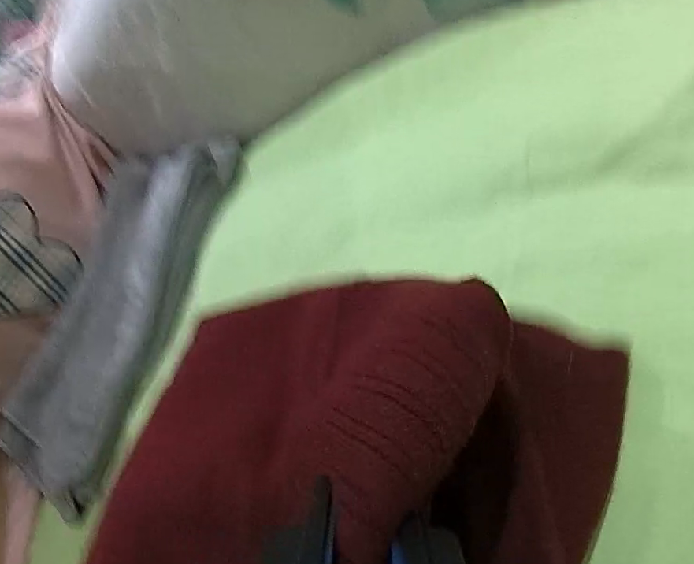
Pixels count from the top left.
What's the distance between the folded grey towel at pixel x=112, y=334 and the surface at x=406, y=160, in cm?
Roughly 39.6 cm
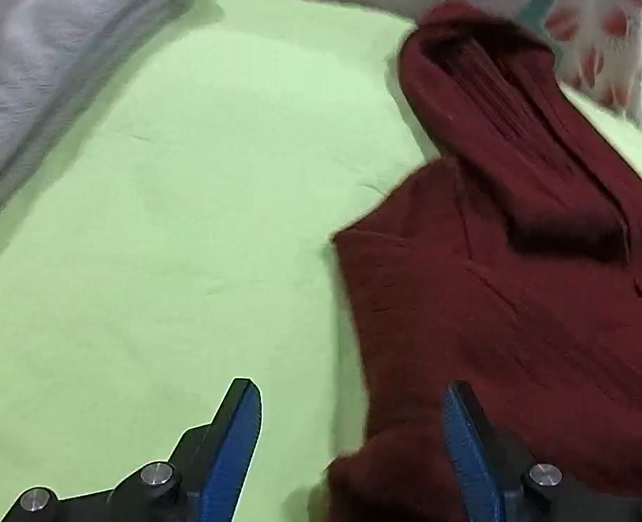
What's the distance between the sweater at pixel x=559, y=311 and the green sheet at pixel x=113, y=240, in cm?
Roughly 25.5 cm
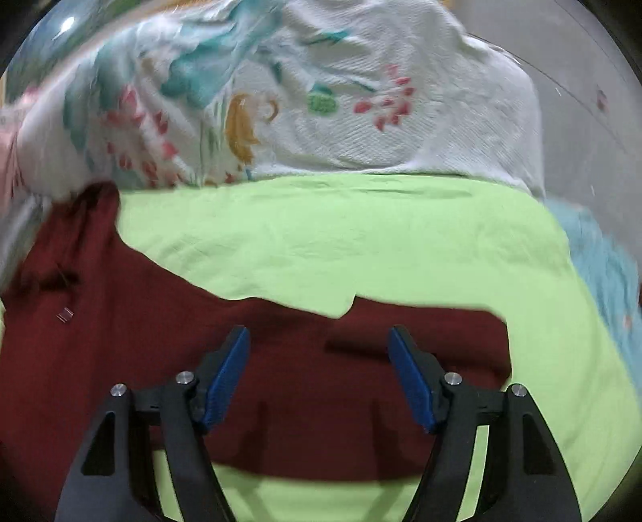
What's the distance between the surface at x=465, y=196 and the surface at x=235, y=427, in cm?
Roughly 42.4 cm
